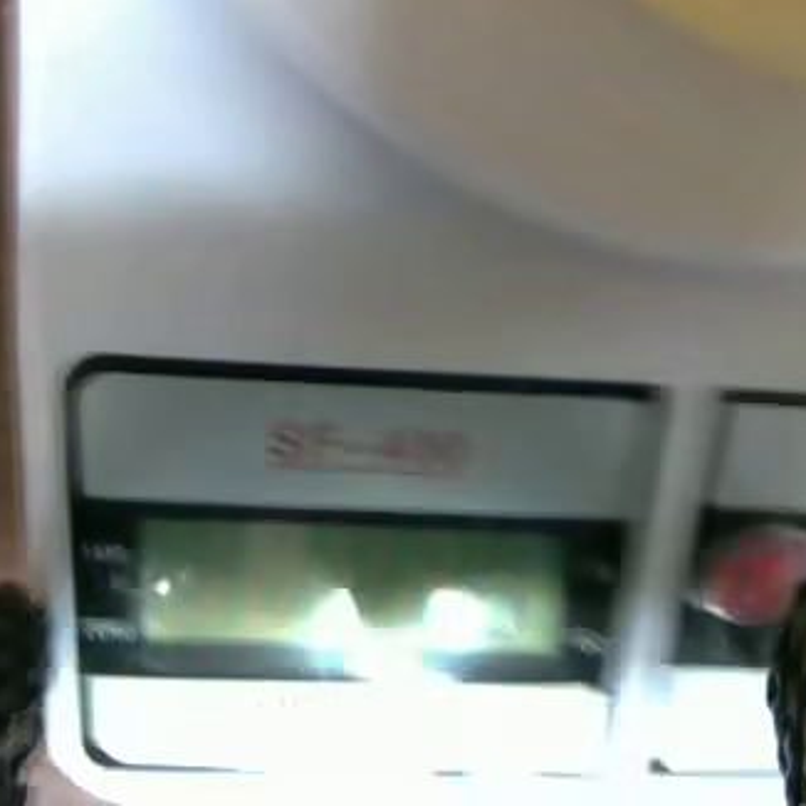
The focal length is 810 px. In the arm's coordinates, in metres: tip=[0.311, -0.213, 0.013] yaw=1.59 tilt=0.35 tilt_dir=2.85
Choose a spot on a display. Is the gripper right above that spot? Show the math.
Display: pixel (354, 592)
Going straight down, the gripper lands at: (418, 632)
Offset right in the image ~ -0.008 m
Offset up in the image ~ 0.006 m
Image right, in the arm's axes = (cos(yaw), sin(yaw)) = (cos(1.59), sin(1.59)) = (-0.019, 1.000)
Image up, in the arm's axes = (-sin(yaw), cos(yaw)) = (-1.000, -0.019)
Move = offset right * image right + offset up * image up = -0.008 * (-0.019, 1.000) + 0.006 * (-1.000, -0.019) = (-0.006, -0.008) m
Goal = tip + move = (0.311, -0.213) + (-0.006, -0.008) = (0.305, -0.221) m
Distance to move = sqrt((-0.006)**2 + (-0.008)**2) = 0.010 m
Lined up (within 0.02 m)? 0.010 < 0.02, so yes
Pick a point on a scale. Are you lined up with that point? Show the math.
Scale: pixel (349, 374)
Going straight down, the gripper lands at: (418, 632)
Offset right in the image ~ -0.008 m
Offset up in the image ~ 0.033 m
Image right, in the arm's axes = (cos(yaw), sin(yaw)) = (cos(1.59), sin(1.59)) = (-0.019, 1.000)
Image up, in the arm's axes = (-sin(yaw), cos(yaw)) = (-1.000, -0.019)
Move = offset right * image right + offset up * image up = -0.008 * (-0.019, 1.000) + 0.033 * (-1.000, -0.019) = (-0.033, -0.009) m
Goal = tip + move = (0.311, -0.213) + (-0.033, -0.009) = (0.278, -0.222) m
Distance to move = sqrt((-0.033)**2 + (-0.009)**2) = 0.034 m
Lined up (within 0.02 m)? 0.034 >= 0.02, so no
